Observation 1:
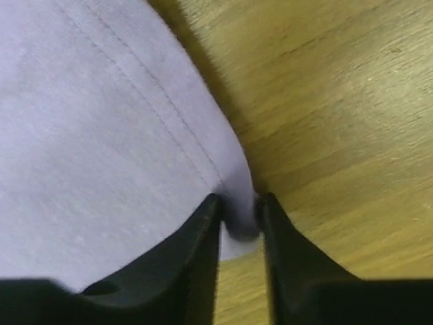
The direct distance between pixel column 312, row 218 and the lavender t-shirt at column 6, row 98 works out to 10.7cm.
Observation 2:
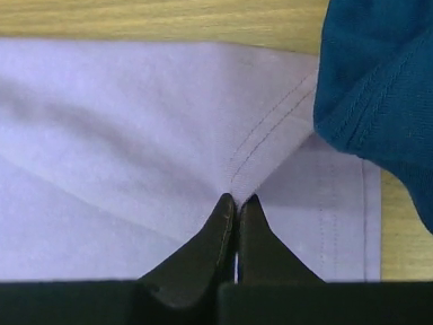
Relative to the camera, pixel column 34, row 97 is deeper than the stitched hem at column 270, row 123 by 4.1cm.
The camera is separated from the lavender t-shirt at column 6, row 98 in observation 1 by 14.5cm.
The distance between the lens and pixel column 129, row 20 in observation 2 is 22.7cm.
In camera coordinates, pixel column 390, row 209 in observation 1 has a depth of 14.5cm.
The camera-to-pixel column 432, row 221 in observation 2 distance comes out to 11.3cm.
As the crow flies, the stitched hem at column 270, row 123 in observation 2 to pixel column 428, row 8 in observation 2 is 10.2cm.
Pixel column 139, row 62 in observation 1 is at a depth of 13.4cm.
